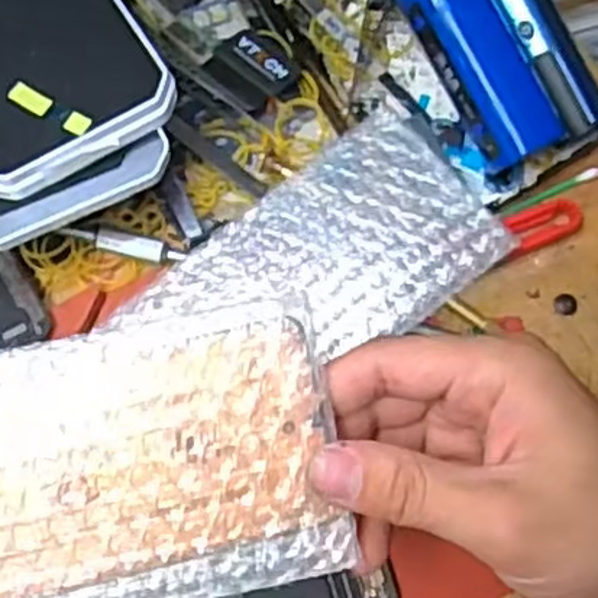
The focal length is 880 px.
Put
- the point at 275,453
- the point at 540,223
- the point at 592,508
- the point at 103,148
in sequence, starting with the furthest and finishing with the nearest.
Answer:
the point at 540,223
the point at 103,148
the point at 275,453
the point at 592,508

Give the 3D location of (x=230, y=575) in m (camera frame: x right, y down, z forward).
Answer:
(-0.022, 0.090, 0.277)

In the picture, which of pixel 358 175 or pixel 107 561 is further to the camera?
pixel 358 175

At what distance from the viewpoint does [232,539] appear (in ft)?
0.904

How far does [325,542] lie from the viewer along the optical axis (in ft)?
0.924

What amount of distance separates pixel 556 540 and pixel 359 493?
6.0cm

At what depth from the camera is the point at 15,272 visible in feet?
1.341

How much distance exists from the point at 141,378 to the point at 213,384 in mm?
23

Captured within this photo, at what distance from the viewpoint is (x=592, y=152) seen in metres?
0.441

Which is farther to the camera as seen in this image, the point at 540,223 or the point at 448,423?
the point at 540,223

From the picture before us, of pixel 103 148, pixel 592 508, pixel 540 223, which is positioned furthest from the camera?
pixel 540 223

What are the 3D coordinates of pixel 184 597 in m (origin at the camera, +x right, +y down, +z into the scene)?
(-0.037, 0.097, 0.277)

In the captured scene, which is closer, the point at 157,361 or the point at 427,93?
the point at 157,361

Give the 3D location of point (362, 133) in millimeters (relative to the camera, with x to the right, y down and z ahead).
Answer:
(30, -76, 413)

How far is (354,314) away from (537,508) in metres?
0.151

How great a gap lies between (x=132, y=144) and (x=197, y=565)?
19.0 cm

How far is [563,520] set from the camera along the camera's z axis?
0.822 feet

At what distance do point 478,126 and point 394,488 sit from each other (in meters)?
0.215

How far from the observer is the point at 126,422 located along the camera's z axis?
0.892ft

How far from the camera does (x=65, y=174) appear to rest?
0.377m

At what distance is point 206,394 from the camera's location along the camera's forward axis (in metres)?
0.275

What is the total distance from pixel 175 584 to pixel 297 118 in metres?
0.251

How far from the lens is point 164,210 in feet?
1.399
